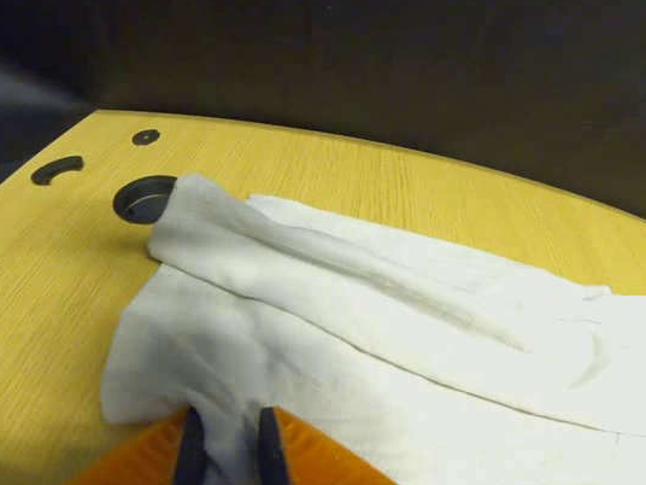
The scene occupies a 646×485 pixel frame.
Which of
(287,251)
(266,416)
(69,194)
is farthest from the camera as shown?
(69,194)

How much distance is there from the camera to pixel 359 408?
0.14m

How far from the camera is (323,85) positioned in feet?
0.90

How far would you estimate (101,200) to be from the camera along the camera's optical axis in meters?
0.23

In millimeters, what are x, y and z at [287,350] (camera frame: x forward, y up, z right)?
(160, -53, -14)

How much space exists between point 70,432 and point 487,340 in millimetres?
195

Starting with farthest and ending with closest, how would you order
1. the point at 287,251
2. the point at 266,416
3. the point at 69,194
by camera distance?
1. the point at 69,194
2. the point at 287,251
3. the point at 266,416

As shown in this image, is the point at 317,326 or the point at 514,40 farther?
the point at 514,40

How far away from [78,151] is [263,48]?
7.38 inches

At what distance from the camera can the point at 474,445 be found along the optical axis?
0.451 ft

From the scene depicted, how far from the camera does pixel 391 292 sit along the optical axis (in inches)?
7.18

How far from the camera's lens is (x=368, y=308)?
17.5 cm

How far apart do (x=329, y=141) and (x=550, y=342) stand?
0.820 feet

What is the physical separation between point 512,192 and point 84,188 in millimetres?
352

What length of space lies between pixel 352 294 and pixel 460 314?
5.5 cm

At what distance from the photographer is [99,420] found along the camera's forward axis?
124 mm

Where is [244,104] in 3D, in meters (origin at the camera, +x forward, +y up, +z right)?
(0.306, 0.135, -0.062)

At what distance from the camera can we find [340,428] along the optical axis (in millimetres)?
138

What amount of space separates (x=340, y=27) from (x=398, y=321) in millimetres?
208

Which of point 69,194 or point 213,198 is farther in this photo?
point 69,194

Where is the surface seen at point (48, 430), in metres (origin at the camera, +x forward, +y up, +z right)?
(0.113, -0.091, -0.109)

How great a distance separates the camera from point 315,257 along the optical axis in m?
0.19

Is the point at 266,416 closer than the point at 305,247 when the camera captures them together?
Yes
